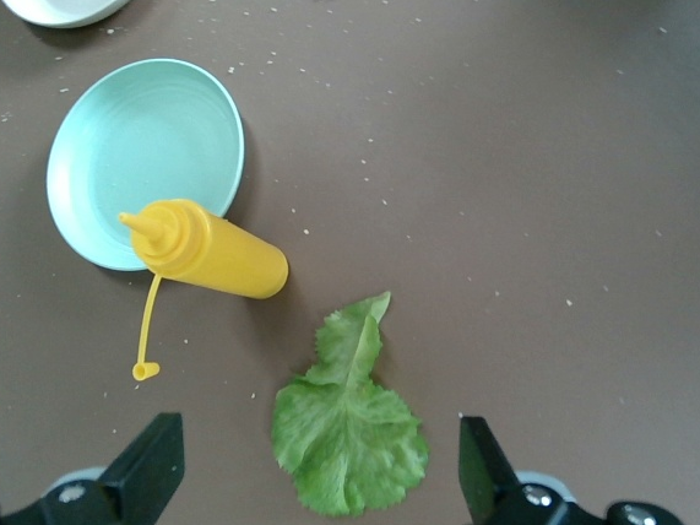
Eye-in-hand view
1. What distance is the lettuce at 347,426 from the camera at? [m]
0.363 m
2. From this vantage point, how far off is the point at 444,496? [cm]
35.3 cm
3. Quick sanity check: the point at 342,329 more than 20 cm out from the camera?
yes
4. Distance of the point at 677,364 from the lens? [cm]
33.1 cm
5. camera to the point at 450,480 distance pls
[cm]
35.4 cm
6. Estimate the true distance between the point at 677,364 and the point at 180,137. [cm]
44.9 cm
